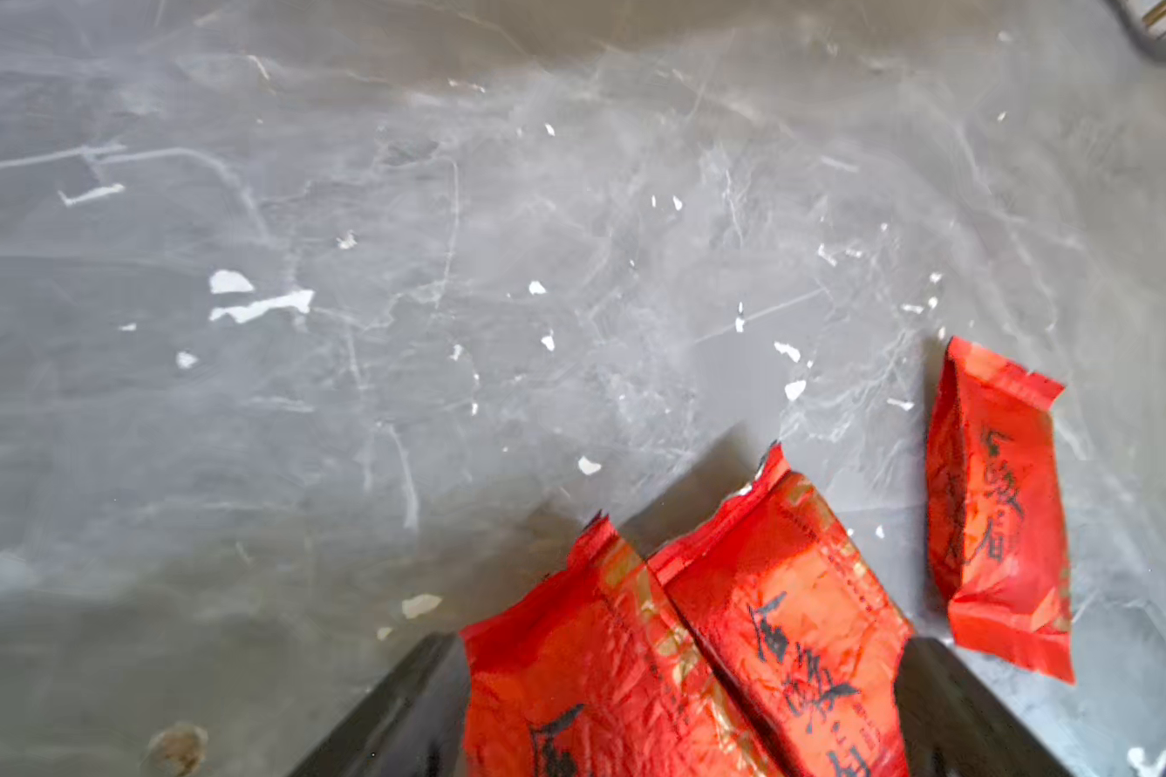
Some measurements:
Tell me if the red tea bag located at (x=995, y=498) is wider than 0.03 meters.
yes
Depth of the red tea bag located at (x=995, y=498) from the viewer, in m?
0.203 meters
